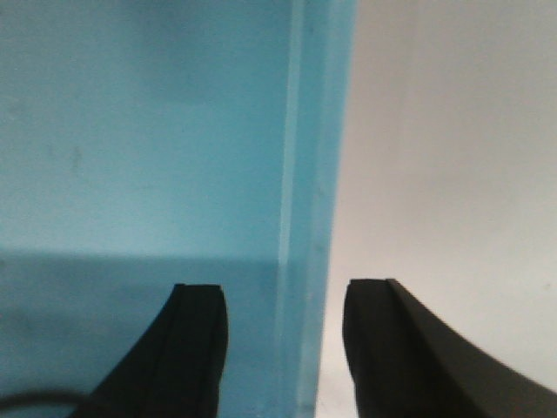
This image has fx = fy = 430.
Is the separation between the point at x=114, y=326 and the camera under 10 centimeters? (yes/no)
no

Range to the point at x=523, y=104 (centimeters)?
approx. 17.2 centimeters

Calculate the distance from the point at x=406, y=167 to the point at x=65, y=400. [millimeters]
approx. 195 millimeters

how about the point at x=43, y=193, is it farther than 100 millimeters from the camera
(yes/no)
yes

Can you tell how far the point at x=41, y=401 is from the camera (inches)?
approx. 8.2 inches

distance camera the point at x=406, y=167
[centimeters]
approx. 18.6 centimeters

